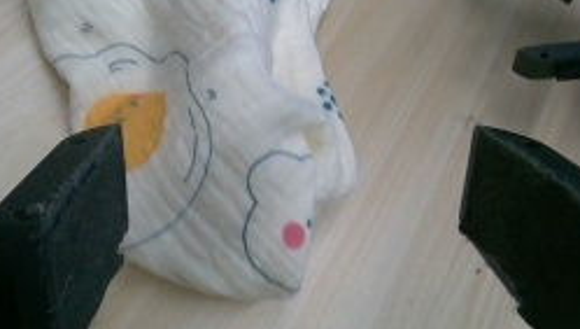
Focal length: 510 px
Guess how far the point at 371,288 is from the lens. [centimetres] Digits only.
21.4
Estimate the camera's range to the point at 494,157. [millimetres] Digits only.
94
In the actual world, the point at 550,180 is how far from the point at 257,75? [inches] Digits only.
3.8
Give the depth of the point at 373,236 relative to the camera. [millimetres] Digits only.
223
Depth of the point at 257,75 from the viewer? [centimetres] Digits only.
15.9
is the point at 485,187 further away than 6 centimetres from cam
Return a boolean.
true
